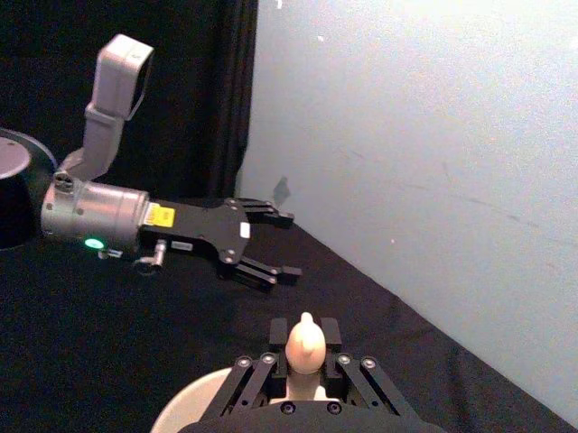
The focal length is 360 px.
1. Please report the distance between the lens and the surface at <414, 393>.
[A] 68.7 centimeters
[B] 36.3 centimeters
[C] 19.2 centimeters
B
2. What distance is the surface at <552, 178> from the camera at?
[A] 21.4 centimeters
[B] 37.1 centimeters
B
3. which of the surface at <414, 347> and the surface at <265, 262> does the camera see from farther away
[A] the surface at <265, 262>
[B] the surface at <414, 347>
A
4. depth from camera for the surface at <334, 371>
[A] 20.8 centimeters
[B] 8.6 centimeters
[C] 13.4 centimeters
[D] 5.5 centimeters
C
